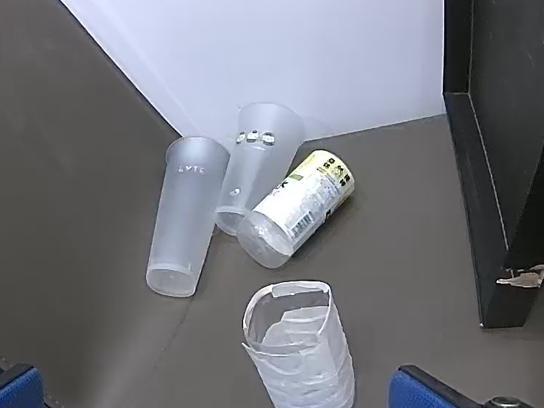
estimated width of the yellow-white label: 50 mm
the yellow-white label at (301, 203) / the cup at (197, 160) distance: 136 mm
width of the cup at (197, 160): 55 mm
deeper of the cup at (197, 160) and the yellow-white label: the cup
